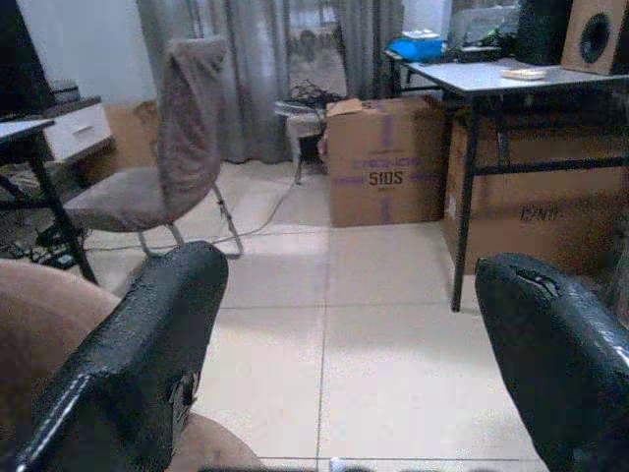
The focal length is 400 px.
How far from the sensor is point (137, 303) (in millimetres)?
68

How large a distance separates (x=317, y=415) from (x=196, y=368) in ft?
3.303

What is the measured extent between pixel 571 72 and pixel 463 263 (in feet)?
1.940

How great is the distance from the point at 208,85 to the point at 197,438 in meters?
0.960

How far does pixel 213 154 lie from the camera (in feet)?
4.392

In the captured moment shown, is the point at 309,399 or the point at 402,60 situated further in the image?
the point at 402,60

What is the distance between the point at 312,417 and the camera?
39.05 inches

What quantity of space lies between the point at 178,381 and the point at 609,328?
7.4 centimetres

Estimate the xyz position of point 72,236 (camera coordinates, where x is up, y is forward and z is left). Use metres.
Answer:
(-0.002, 1.210, 0.742)

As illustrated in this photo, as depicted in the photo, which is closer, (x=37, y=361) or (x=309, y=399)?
(x=37, y=361)

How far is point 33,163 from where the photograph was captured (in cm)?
108.3

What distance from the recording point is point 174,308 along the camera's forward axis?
0.231 feet

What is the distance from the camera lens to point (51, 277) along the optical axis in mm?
518

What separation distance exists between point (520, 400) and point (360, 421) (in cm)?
98.1

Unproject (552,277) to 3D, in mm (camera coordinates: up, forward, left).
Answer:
(-8, 77, -46)

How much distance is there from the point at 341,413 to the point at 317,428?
0.069 m

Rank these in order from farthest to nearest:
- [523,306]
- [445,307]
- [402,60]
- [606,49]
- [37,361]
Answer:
[402,60] → [445,307] → [606,49] → [37,361] → [523,306]

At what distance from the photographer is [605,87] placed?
3.084ft

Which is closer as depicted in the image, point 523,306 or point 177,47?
point 523,306

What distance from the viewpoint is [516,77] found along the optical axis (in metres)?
1.046

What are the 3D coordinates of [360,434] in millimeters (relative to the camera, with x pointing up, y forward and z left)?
(-468, 942, -102)

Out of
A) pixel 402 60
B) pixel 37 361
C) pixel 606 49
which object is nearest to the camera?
pixel 37 361

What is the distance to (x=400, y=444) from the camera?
909 mm
